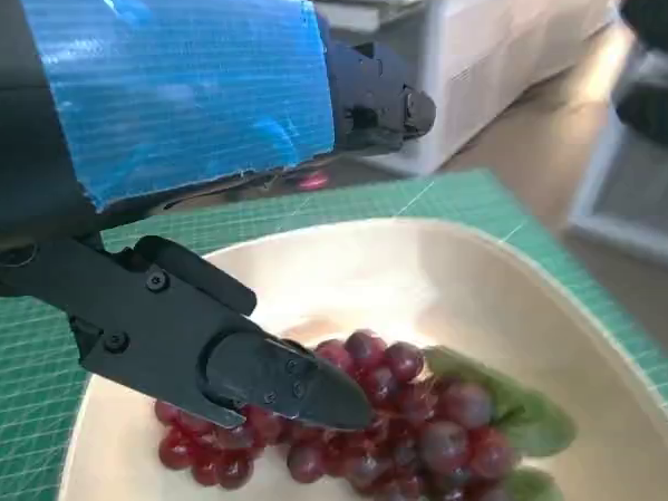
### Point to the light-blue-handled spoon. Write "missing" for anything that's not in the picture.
missing

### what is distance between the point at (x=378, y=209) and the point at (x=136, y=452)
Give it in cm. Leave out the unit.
27.7

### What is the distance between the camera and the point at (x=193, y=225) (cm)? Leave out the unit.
40.0

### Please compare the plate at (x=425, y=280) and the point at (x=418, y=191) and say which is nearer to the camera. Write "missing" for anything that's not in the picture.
plate at (x=425, y=280)

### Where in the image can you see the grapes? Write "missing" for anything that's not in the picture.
(x=408, y=429)

